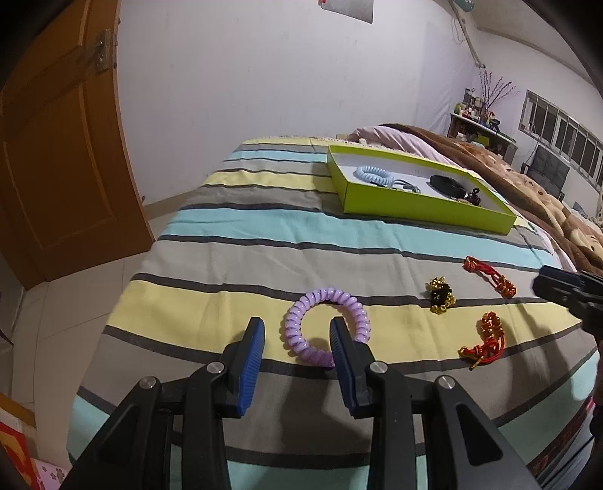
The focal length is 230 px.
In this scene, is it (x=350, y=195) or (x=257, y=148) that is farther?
(x=257, y=148)

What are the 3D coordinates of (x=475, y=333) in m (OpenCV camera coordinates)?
(0.135, 0.054, 0.134)

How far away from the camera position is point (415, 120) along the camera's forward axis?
60.61 inches

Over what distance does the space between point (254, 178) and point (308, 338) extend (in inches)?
8.81

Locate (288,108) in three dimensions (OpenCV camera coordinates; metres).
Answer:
(-0.062, -0.874, 1.102)

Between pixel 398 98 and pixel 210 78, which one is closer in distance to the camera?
pixel 210 78

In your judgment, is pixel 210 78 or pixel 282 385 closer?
pixel 282 385

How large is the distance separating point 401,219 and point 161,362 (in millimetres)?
253

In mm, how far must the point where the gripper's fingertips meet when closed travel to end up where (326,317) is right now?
21

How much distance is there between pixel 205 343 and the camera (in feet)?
0.403

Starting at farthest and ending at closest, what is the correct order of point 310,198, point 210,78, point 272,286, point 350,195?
point 210,78 → point 310,198 → point 350,195 → point 272,286

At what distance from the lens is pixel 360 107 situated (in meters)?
1.278

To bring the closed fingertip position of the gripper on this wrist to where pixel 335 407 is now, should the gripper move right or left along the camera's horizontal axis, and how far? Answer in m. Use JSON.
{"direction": "right", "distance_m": 0.019}

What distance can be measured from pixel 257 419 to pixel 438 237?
237 millimetres

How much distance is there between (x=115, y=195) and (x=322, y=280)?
3.096 feet

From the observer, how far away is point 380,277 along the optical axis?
171 millimetres

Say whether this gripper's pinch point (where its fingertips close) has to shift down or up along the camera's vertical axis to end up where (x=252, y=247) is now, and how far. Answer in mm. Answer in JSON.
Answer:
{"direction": "up", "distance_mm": 47}

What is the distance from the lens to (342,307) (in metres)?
0.149

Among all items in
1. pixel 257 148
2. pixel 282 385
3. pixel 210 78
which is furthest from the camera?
pixel 210 78

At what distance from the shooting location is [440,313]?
0.148 m

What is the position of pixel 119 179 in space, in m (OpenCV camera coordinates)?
(-0.688, -0.319, 0.645)

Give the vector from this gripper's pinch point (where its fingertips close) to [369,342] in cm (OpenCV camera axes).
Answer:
(4.3, 1.3, 0.1)

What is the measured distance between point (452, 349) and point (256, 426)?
132mm

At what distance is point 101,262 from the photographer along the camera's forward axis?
816 mm

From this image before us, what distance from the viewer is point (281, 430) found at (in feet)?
0.299

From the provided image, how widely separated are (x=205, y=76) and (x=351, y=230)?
116.2cm

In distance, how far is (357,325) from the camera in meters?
0.136
